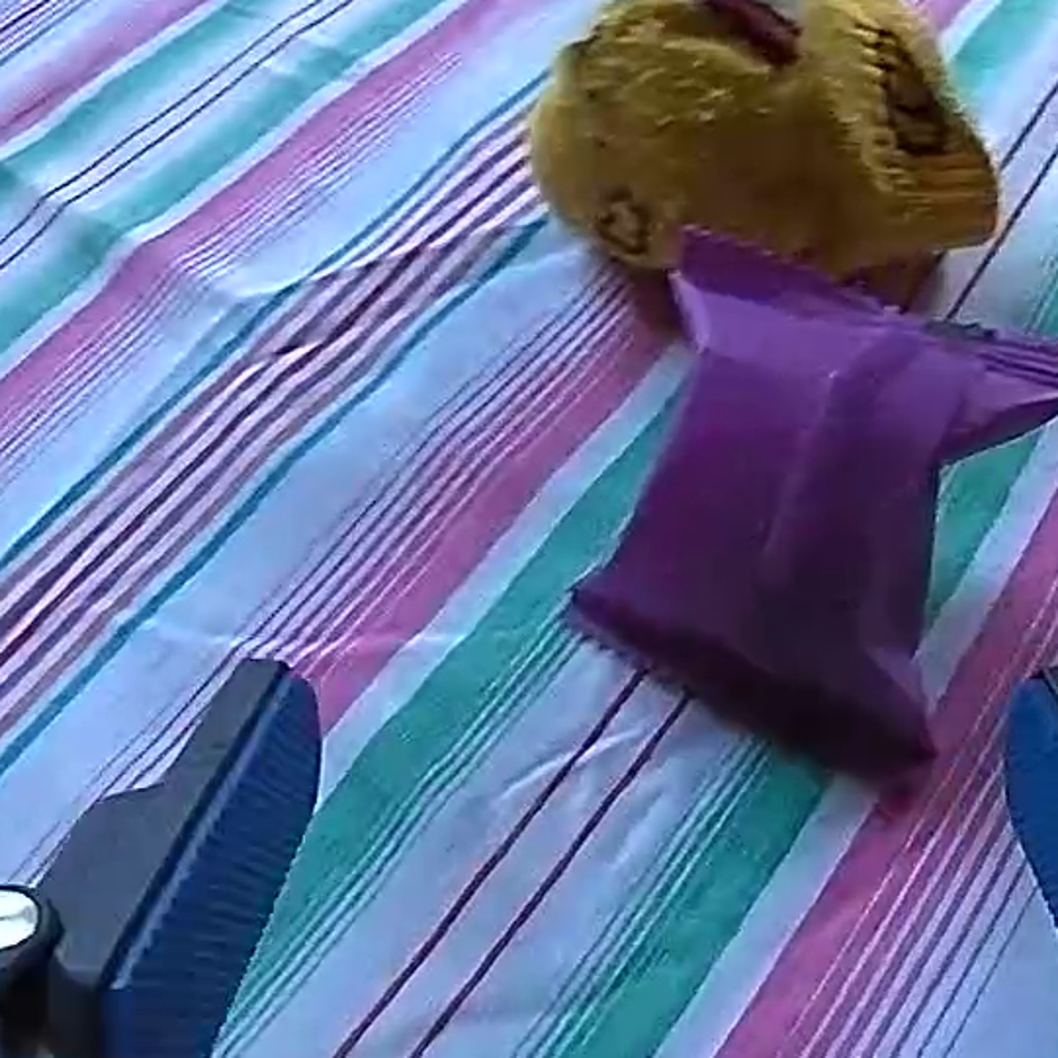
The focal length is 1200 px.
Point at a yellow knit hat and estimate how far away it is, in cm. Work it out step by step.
Position in the image: (757, 96)
Edge pixels: (539, 94), (965, 111)
Apparent span = sqrt((965 - 539)^2 + (111 - 94)^2) = 426 px
True span: about 7.3 cm
Distance from the camera = focal length * true span / apparent span = 1200 * 7.3 / 426 = 20.6 cm
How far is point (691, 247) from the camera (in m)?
0.168
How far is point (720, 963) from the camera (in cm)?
13.7
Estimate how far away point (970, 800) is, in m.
0.148
